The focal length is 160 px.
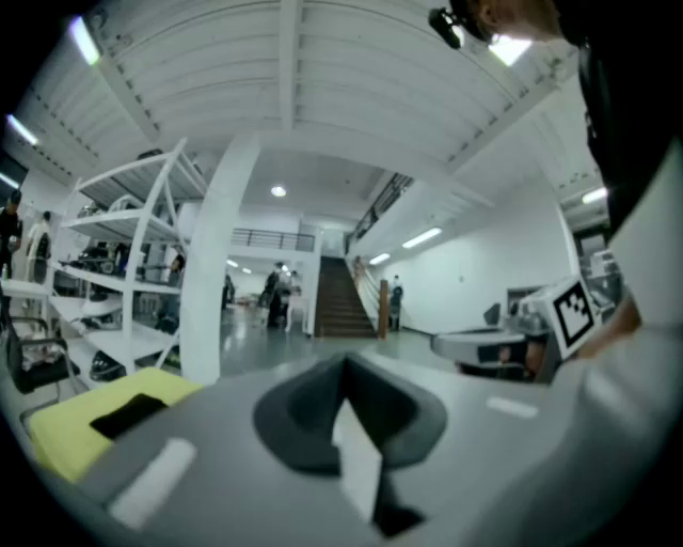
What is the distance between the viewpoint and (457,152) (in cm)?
146.9

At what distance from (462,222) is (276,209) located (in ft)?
23.483

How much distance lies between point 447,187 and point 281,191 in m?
6.244

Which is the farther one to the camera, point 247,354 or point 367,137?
point 247,354

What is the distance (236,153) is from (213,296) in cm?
129.3

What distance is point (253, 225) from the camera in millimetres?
6469

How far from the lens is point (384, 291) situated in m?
3.490

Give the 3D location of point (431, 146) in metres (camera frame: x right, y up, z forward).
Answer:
(1.064, 1.540, 1.498)

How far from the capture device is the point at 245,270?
6233 mm

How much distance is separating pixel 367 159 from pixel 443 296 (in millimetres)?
3230

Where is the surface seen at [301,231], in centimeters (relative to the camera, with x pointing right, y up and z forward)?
(-190.7, 196.4, 706.1)

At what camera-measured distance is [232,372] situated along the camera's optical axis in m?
1.254

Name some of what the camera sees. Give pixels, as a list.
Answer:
- bag [128,413]

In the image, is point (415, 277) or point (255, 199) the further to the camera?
point (255, 199)

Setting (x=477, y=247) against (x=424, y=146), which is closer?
(x=424, y=146)

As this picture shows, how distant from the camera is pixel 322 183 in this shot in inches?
233.69

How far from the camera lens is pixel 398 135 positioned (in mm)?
1429

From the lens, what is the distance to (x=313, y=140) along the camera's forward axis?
1.385 metres
